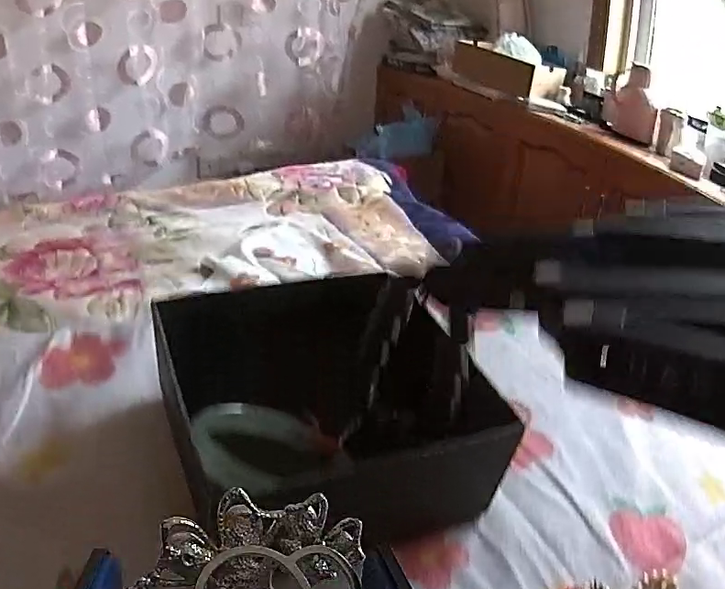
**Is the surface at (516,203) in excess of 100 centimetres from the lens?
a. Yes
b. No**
a. Yes

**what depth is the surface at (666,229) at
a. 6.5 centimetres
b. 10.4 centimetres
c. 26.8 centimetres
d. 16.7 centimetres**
d. 16.7 centimetres

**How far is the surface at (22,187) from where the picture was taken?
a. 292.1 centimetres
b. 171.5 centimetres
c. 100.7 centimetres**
b. 171.5 centimetres

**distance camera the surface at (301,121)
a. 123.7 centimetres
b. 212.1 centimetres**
b. 212.1 centimetres

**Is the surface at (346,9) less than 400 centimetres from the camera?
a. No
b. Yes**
b. Yes

